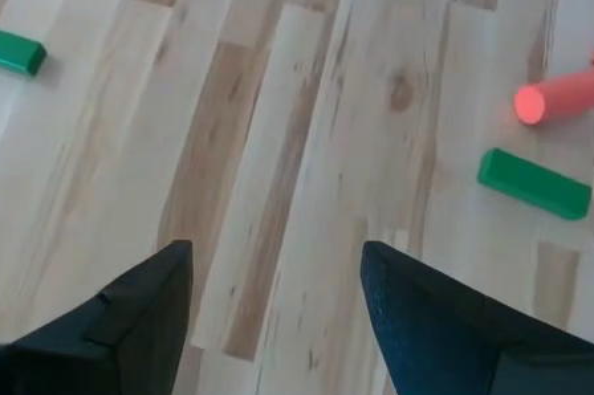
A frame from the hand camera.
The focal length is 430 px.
Input: Confirm or deny: the green block at column 512, row 175 is wider than 1 centimetre. Answer yes or no.
Output: Yes
Input: The green block at column 512, row 175 length? Measure in cm.
Output: Probably 8.0 centimetres.
Input: Along the viewing direction, how far away is the green block at column 512, row 175? Measure in cm.
Output: The depth is 31.3 centimetres.
